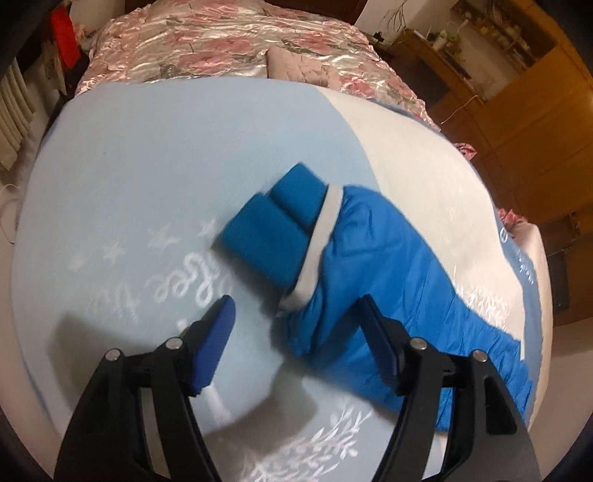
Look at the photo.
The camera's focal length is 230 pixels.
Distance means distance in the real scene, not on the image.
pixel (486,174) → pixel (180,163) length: 85 in
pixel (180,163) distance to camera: 5 in
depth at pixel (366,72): 36 in
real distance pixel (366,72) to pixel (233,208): 49 in
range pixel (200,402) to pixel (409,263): 6 in
